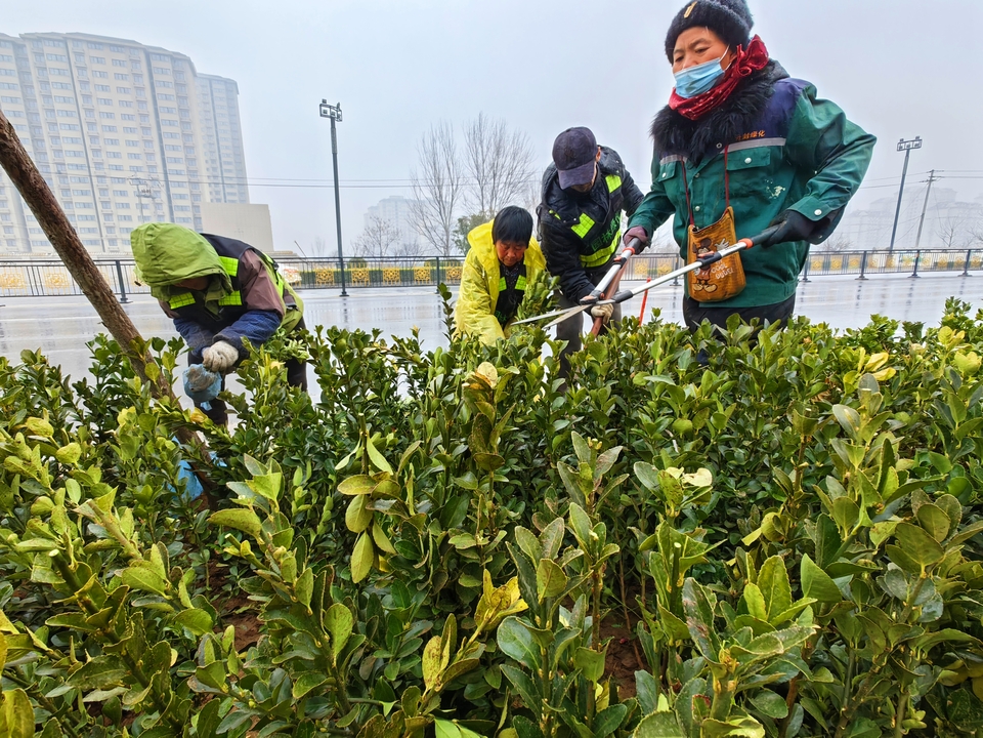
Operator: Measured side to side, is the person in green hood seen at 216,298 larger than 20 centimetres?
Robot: Yes.
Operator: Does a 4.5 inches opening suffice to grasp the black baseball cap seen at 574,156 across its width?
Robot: No.
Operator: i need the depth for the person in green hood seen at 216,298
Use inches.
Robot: 85.3 inches.
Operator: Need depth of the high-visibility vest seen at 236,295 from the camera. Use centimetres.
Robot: 218.3 centimetres.
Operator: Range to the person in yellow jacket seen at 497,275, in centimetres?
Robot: 225.7 centimetres.
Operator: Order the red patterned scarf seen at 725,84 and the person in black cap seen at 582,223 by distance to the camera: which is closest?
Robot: The red patterned scarf.
